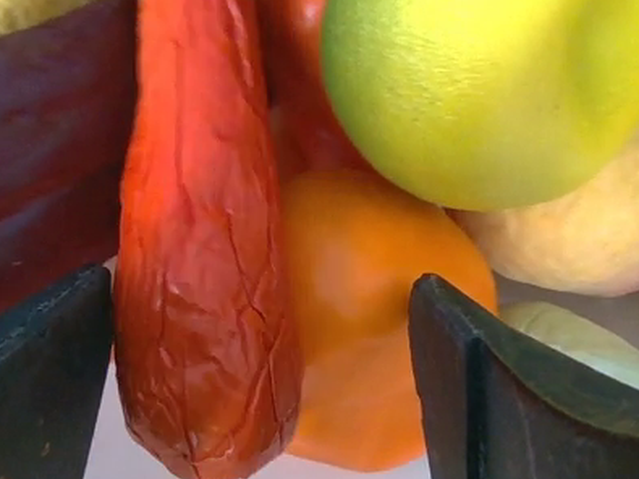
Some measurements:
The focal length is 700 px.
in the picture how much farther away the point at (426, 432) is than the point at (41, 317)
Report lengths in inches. approx. 0.9 inches
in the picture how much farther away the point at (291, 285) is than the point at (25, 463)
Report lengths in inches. approx. 1.9 inches
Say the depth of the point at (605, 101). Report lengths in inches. approx. 5.3 inches
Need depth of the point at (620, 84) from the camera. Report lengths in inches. approx. 5.4 inches
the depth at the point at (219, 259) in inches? approx. 5.2 inches
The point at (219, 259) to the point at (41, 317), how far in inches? approx. 1.4 inches
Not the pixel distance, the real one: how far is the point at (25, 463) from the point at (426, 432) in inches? approx. 2.8 inches
